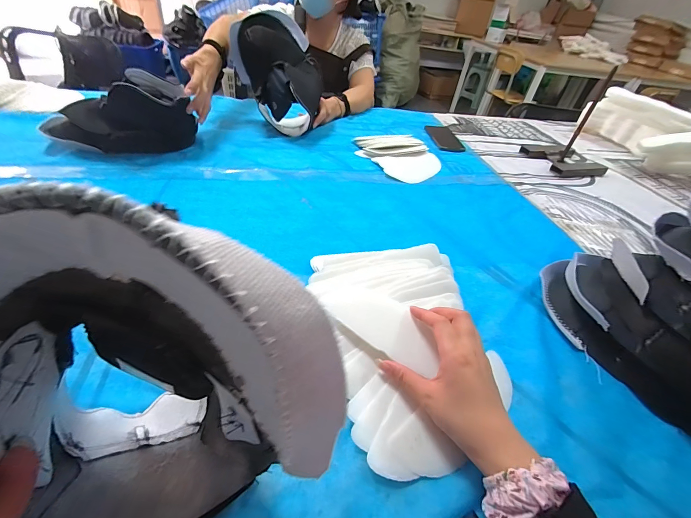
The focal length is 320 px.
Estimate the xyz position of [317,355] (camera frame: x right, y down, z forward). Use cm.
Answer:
(-1.0, 3.3, 11.1)

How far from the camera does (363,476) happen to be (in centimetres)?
27.9

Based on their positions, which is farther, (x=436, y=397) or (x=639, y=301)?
(x=639, y=301)

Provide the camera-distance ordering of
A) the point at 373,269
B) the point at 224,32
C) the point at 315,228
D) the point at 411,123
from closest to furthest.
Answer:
the point at 373,269, the point at 315,228, the point at 224,32, the point at 411,123

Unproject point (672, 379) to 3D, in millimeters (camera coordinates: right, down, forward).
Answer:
(351, 129, 342)

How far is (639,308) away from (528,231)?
25.9 cm

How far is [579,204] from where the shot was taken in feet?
2.281

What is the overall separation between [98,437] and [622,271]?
573 mm

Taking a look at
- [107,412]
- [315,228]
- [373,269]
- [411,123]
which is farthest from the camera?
[411,123]

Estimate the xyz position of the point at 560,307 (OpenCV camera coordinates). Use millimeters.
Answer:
(308, 69, 457)

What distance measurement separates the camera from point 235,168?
25.57 inches

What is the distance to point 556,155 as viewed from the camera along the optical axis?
86.5 cm

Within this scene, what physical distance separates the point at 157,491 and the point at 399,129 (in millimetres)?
926

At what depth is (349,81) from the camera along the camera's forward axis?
110.0 centimetres

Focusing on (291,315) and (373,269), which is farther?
(373,269)

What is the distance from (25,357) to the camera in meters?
0.137

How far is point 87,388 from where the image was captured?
0.307 metres

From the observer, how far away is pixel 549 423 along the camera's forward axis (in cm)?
33.1

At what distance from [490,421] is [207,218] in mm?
473

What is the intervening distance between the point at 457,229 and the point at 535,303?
182 mm

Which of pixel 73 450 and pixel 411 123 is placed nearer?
pixel 73 450

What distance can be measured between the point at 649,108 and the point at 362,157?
882mm

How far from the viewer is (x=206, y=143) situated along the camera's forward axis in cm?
71.3
